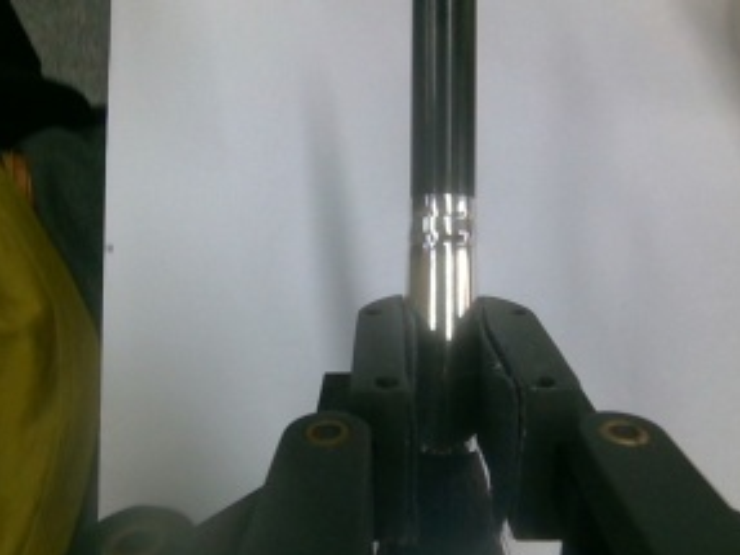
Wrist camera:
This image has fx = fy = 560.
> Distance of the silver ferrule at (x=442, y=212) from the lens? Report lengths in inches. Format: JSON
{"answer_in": 3.3}
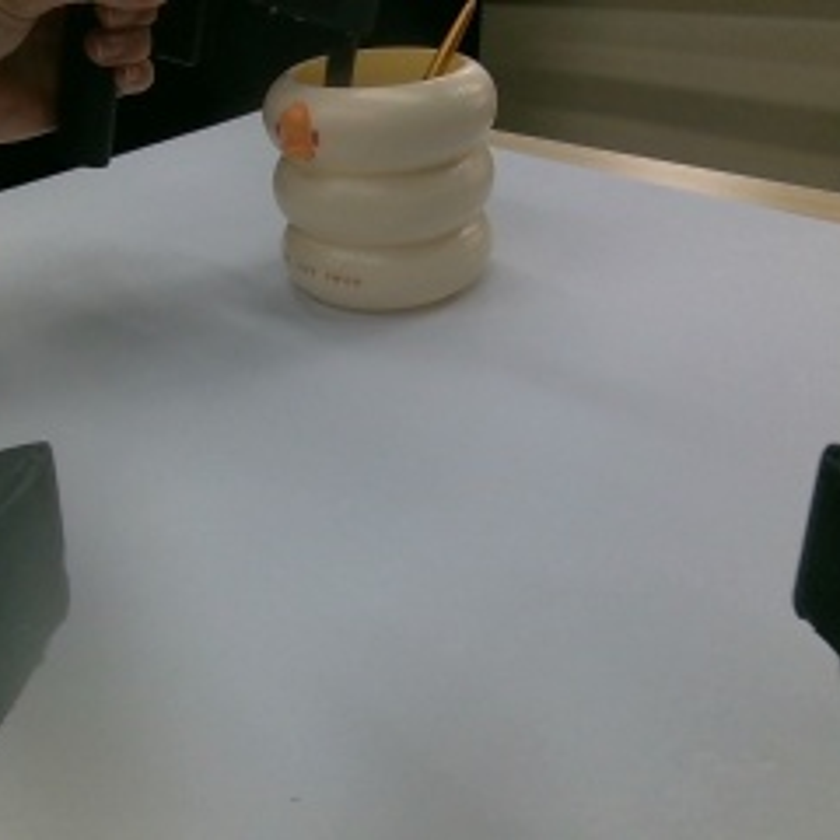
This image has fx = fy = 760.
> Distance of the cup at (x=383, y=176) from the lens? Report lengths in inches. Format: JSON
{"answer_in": 12.4}
